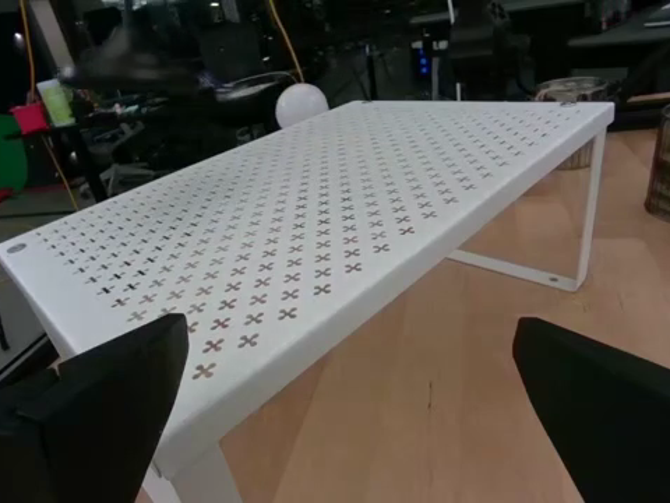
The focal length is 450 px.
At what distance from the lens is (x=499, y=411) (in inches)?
10.83

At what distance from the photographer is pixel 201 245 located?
0.673 ft

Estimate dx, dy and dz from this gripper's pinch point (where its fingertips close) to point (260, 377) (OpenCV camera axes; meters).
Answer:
(-0.024, 0.014, 0.013)

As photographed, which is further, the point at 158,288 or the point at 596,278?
the point at 596,278

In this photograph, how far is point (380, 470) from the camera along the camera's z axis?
25.0cm

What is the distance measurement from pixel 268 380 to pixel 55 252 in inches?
6.33

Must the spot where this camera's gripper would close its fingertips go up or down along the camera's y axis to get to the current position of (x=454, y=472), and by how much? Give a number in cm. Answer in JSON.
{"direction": "down", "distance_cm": 9.8}

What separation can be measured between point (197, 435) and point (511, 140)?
0.23 m

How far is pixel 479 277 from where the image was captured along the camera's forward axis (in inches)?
15.85

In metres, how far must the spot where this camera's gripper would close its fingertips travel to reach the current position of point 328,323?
0.03

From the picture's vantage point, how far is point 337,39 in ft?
6.57

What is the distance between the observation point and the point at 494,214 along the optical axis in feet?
0.68

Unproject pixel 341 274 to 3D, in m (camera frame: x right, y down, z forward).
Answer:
(0.002, 0.008, 0.162)

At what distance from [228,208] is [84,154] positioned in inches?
70.85

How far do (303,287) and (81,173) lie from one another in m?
2.05

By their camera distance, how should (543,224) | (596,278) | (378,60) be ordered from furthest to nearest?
(378,60)
(543,224)
(596,278)

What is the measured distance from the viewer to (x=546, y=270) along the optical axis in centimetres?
39.7

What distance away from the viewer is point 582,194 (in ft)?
1.69

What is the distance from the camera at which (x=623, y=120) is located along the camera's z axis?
2.211 feet

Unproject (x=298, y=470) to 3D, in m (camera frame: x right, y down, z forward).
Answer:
(-0.021, 0.125, 0.255)

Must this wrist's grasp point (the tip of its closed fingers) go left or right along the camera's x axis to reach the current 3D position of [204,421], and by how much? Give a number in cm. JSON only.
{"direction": "left", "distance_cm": 3.5}

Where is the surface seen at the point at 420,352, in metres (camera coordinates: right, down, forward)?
(0.061, 0.073, 0.328)

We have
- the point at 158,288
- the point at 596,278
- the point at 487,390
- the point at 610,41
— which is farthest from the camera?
the point at 610,41

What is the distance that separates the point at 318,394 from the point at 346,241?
156mm

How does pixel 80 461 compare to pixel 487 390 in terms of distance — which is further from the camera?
pixel 487 390

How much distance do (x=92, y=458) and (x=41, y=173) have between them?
2.51 metres

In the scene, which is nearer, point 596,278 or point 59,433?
point 59,433
